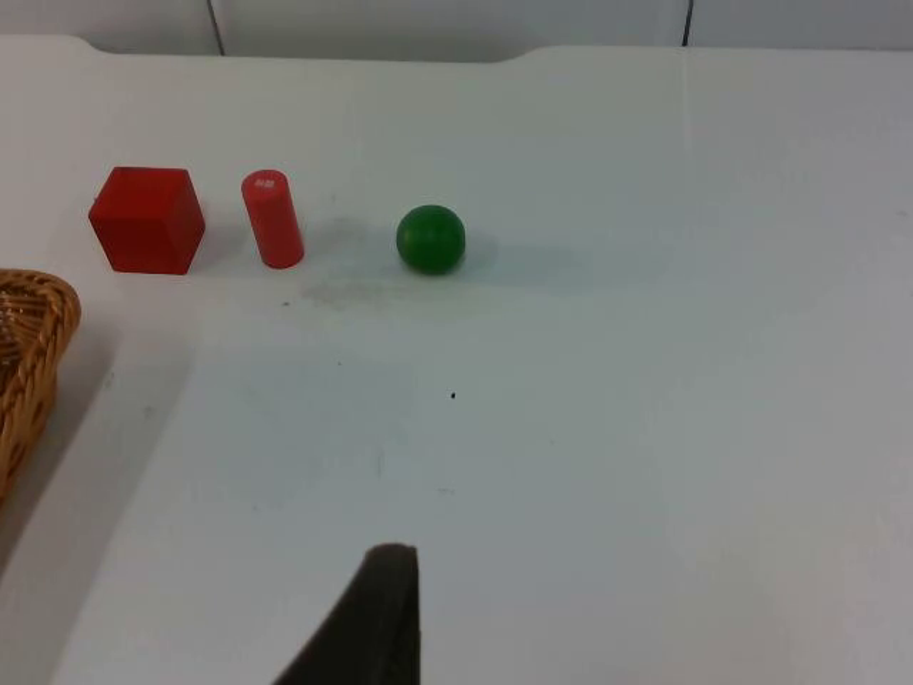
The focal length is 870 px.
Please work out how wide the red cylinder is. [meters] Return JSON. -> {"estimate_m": 0.027}
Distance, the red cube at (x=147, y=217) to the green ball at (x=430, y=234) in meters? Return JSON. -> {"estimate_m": 0.174}
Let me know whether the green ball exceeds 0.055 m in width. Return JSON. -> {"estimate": false}
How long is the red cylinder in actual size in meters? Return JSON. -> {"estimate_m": 0.065}
